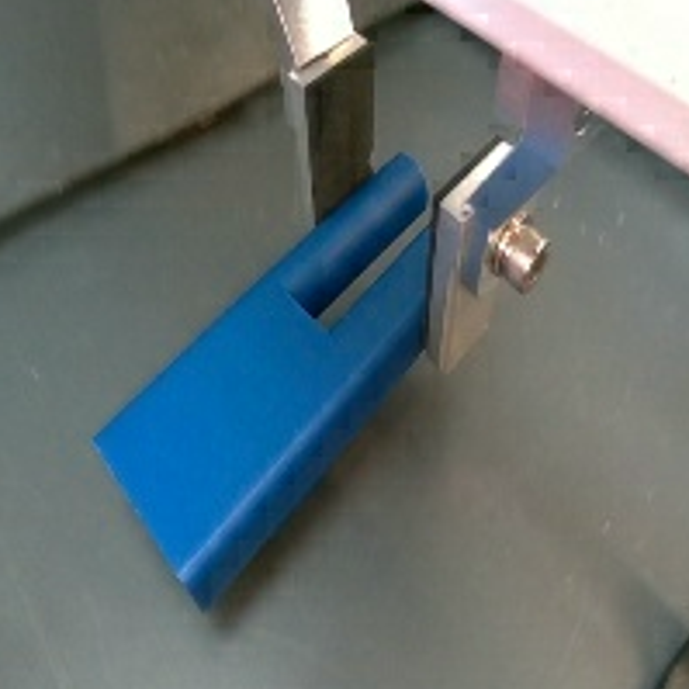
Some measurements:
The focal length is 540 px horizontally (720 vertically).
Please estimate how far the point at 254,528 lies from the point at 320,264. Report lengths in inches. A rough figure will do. Roughly 2 in in a straight line.
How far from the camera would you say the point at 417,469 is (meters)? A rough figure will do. It's roughly 0.15 m from the lens.
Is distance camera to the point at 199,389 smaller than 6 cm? no
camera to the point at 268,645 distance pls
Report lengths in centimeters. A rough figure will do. The camera is 12 cm from the point at 268,645.
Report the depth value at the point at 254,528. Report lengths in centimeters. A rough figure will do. Maybe 11 cm.
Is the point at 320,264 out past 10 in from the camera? no
